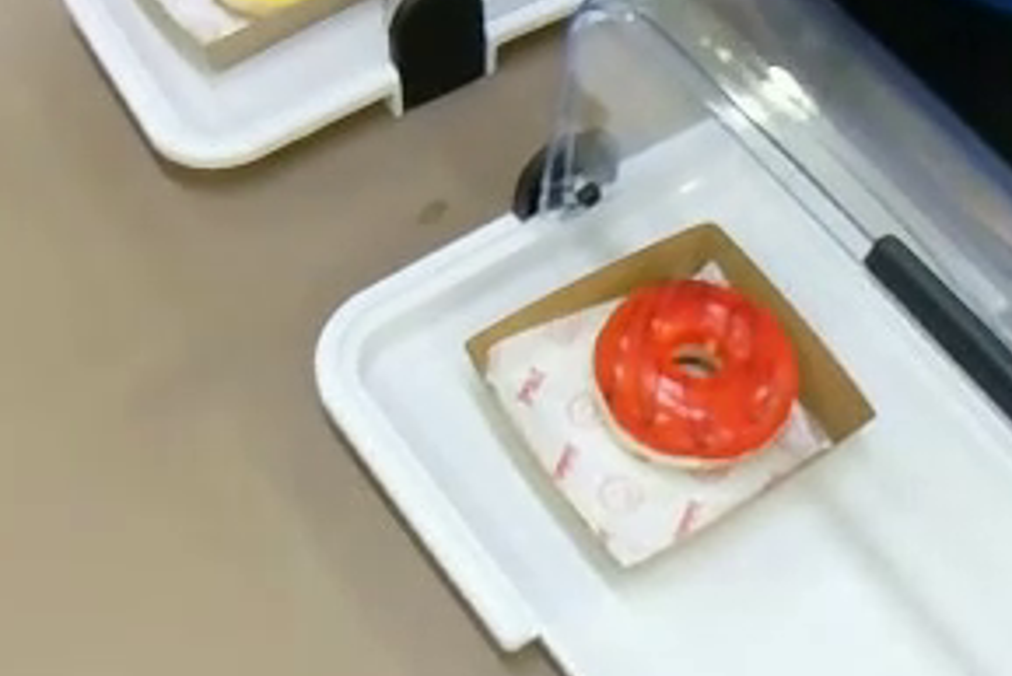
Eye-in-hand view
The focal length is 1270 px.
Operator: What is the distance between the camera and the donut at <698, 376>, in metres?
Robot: 0.564m
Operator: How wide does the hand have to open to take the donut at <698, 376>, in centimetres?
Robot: 9.0cm
